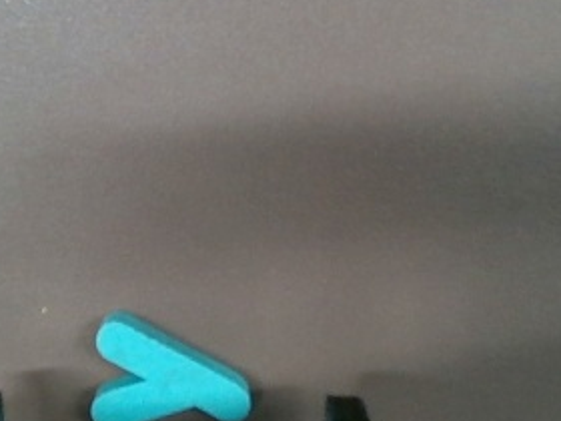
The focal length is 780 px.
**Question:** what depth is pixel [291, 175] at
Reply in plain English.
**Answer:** The camera is separated from pixel [291, 175] by 0.163 m.

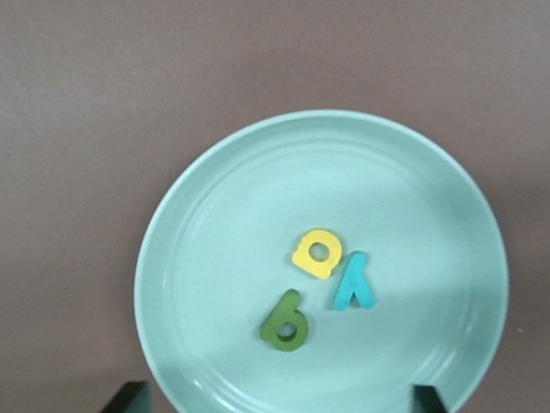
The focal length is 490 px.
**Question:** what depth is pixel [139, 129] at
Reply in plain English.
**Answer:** The camera is separated from pixel [139, 129] by 0.271 m.

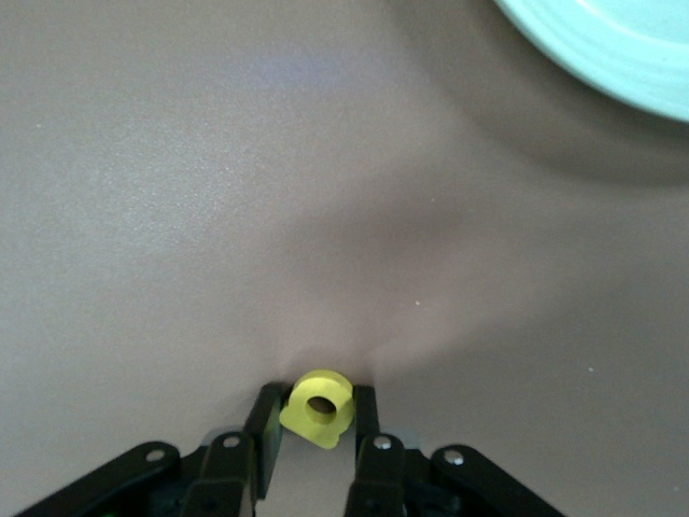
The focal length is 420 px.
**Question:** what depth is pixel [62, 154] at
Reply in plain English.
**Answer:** The camera is separated from pixel [62, 154] by 0.147 m.

